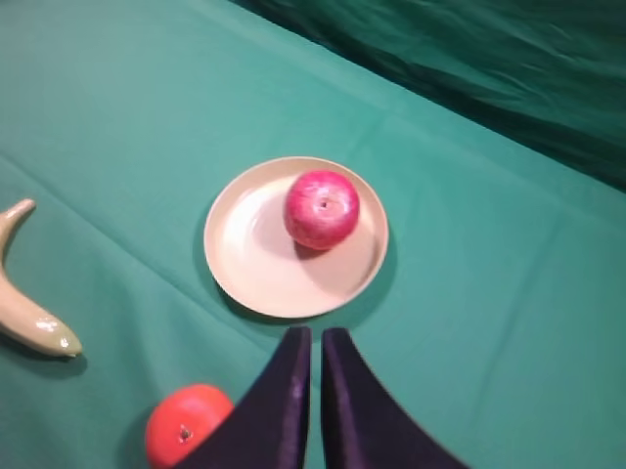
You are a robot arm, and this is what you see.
Q: So how far away from us is the apple at pixel (323,207) in this picture? Answer in a sentence.
A: The distance between the lens and the apple at pixel (323,207) is 17.5 inches.
Q: From this vantage point, how far off is point (580,280)? Answer in a sentence.
A: Point (580,280) has a depth from the camera of 19.1 inches.
Q: Is point (504,251) nearer than 11 inches to the camera or not?
A: no
Q: Tell me the distance between the apple at pixel (323,207) and point (504,251). Answer in a sentence.
A: The real-world distance between the apple at pixel (323,207) and point (504,251) is approximately 7.6 inches.
Q: I'm trying to tell which is farther from the camera, point (184,448) or point (366,284). Answer in a sentence.
A: Between point (366,284) and point (184,448), the one that lies farther from the camera is point (366,284).
